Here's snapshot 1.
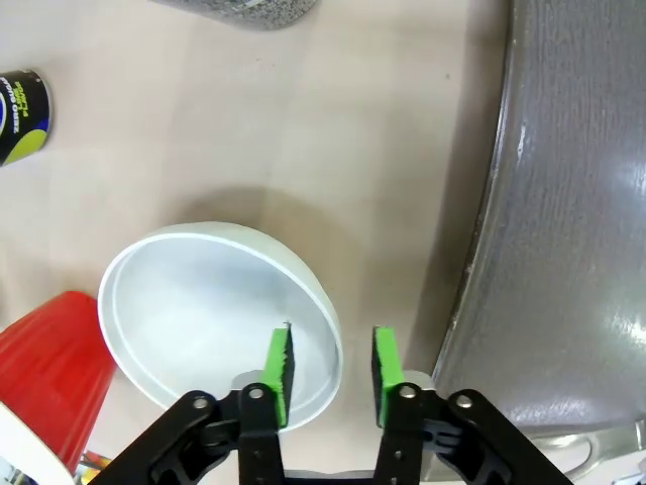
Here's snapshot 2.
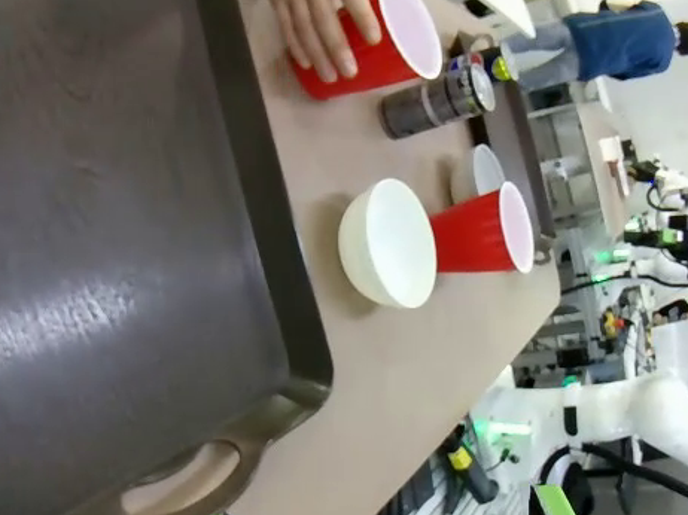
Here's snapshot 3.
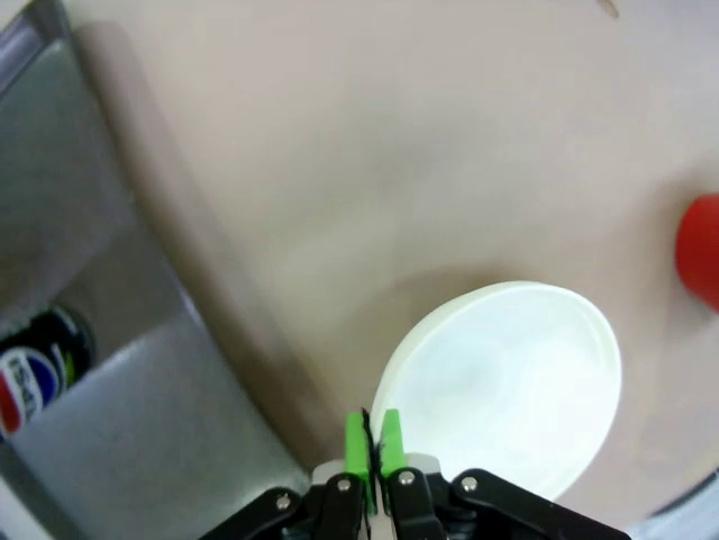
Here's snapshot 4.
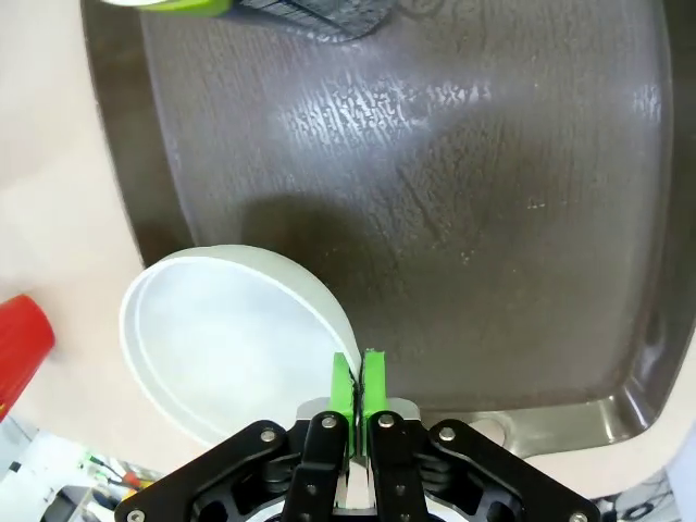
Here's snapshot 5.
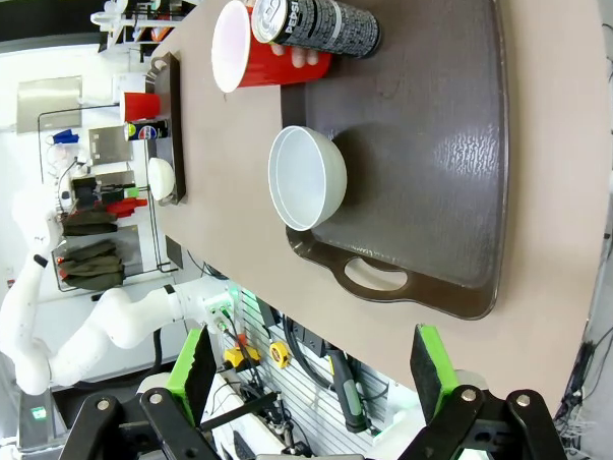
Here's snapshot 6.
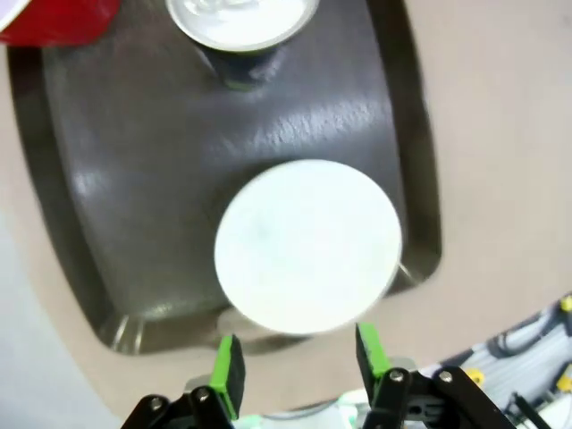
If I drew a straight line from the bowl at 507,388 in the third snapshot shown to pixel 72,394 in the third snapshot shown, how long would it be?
23.7 cm

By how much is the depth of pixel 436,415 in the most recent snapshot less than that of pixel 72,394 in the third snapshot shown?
11.2 cm

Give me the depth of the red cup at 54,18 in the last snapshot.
11.4 cm

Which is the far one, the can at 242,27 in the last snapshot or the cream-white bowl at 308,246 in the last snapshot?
the cream-white bowl

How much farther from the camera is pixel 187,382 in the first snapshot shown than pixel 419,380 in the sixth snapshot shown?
9.4 cm

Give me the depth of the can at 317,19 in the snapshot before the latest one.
27.8 cm

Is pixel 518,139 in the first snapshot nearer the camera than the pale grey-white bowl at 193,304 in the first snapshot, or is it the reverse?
pixel 518,139 in the first snapshot

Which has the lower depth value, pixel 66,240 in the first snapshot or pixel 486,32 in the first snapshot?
pixel 486,32 in the first snapshot

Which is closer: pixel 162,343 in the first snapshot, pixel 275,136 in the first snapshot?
pixel 275,136 in the first snapshot

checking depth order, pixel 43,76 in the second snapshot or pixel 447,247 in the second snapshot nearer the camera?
pixel 43,76 in the second snapshot

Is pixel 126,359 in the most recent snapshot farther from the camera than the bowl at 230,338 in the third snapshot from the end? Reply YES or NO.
YES

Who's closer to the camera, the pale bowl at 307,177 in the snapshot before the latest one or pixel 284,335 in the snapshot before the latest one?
the pale bowl at 307,177 in the snapshot before the latest one

